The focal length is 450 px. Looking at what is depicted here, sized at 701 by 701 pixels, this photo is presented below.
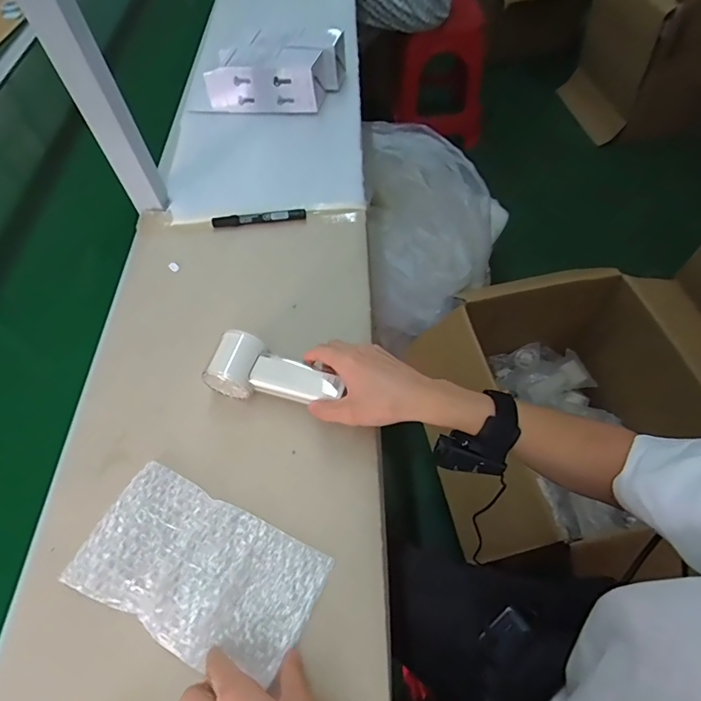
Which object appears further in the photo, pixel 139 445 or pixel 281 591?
pixel 139 445

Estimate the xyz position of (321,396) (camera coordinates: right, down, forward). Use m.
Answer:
(-0.029, 0.047, 0.464)

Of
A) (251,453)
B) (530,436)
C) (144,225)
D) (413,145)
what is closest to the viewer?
(530,436)

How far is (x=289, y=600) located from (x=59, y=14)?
0.617 m

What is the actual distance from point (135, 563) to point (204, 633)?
0.091m

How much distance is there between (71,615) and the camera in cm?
40.4

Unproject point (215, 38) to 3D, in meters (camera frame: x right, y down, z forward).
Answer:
(-0.254, -0.586, 0.852)

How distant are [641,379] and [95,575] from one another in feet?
4.569

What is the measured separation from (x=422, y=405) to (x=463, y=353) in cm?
67.0

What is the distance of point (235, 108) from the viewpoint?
792mm

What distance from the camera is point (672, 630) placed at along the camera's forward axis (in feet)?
0.913

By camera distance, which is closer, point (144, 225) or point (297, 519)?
point (297, 519)

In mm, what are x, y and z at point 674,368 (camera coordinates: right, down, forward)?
(889, 50, 1241)

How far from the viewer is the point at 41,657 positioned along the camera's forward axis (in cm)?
38.6

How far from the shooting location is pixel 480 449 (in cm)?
44.5

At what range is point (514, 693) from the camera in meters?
0.429

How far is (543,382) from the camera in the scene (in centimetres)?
106.8

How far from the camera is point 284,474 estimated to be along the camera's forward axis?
1.509 ft

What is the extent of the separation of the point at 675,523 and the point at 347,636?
0.909 ft

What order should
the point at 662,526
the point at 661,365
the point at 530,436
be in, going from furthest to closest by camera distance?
the point at 661,365 → the point at 530,436 → the point at 662,526

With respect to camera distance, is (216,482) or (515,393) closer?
(216,482)

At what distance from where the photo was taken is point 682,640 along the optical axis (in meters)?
0.268

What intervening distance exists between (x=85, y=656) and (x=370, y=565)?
0.839 ft
